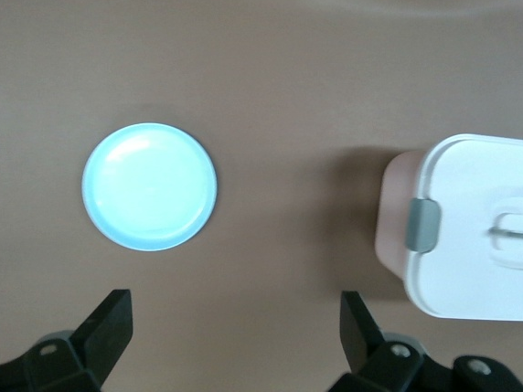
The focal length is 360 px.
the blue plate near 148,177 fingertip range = 387mm
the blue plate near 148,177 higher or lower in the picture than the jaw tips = higher
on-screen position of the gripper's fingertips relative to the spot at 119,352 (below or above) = above
